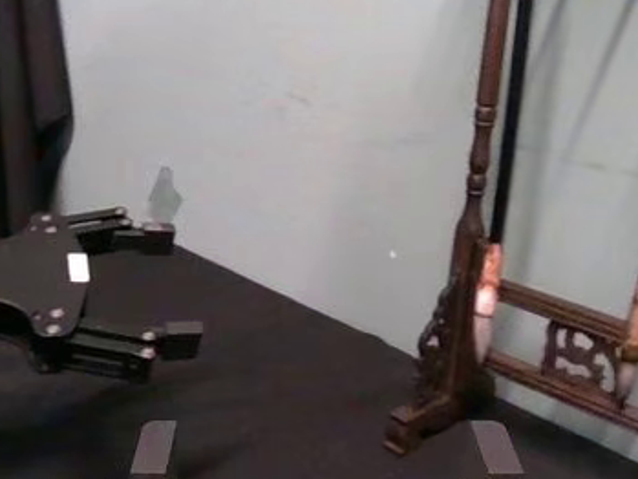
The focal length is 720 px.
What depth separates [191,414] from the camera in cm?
46.5

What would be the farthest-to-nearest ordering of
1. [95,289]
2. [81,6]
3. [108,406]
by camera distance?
[81,6] → [95,289] → [108,406]

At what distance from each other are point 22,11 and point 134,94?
219 mm

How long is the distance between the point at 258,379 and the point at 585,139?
10.66 inches

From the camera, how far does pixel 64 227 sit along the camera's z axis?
357mm

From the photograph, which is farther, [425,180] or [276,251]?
[276,251]

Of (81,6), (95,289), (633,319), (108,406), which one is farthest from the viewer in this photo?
(81,6)

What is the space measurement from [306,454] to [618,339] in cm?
18.8

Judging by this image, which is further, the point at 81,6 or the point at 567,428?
the point at 81,6

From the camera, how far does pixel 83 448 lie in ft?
1.379

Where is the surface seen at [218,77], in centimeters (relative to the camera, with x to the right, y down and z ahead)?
(-9.9, -15.9, 70.0)

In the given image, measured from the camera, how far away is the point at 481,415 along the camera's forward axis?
484mm

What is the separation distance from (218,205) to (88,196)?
29.6 cm

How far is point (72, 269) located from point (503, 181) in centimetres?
23.1

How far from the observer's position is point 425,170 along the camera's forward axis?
53.6cm

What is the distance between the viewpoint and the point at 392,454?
0.439m

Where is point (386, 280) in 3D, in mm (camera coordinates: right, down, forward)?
(53, 32, 580)

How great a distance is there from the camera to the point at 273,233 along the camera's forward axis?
675 millimetres

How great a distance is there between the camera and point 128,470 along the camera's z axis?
406mm

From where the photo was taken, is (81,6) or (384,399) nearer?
(384,399)

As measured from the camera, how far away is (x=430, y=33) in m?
0.512

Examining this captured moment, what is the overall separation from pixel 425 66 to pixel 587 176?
0.145 m

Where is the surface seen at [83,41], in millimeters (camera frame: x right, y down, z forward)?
(-298, -251, 889)
